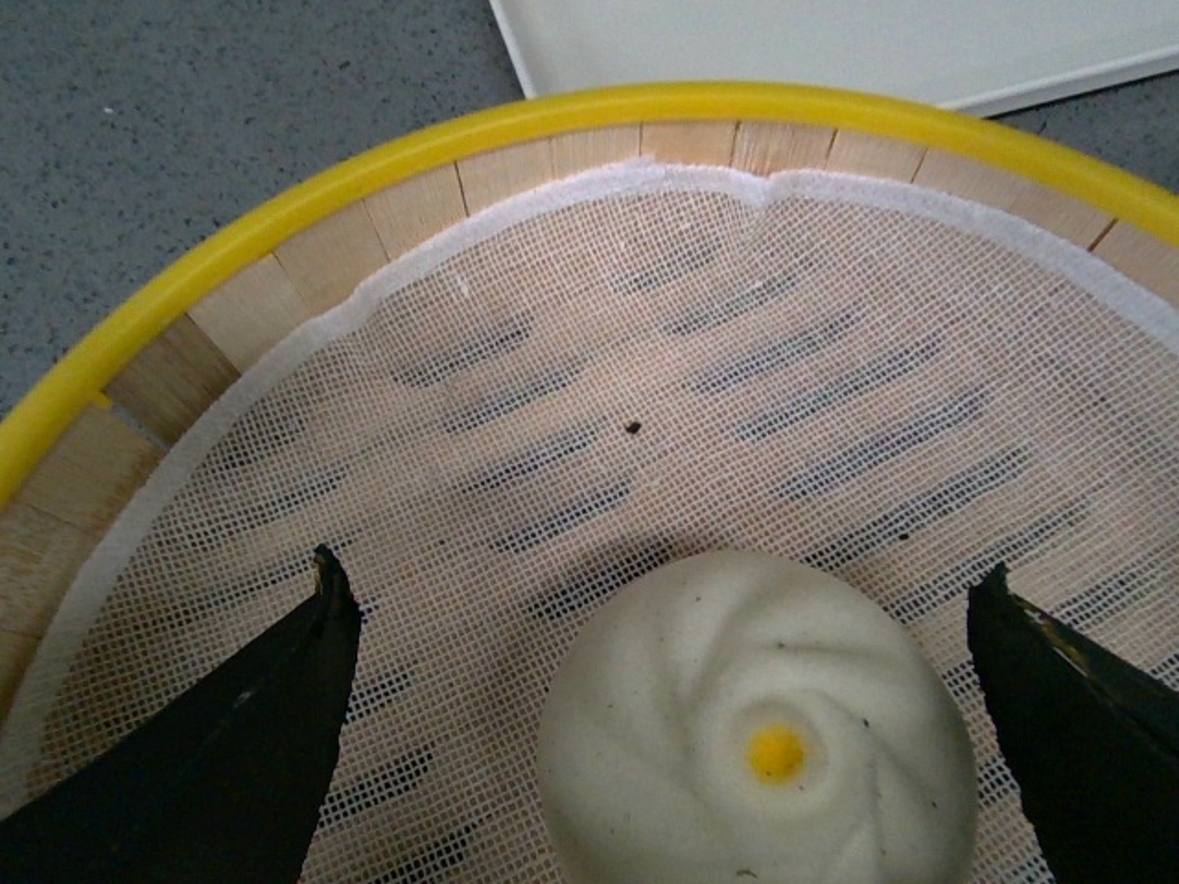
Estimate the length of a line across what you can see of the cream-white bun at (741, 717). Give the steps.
Physical size ≈ 5.3 cm
Opposite edges: (542, 717), (960, 717)
Size in the image = 960 − 542 = 418 px
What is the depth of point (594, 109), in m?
0.129
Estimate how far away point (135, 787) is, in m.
0.062
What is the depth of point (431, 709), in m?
0.118
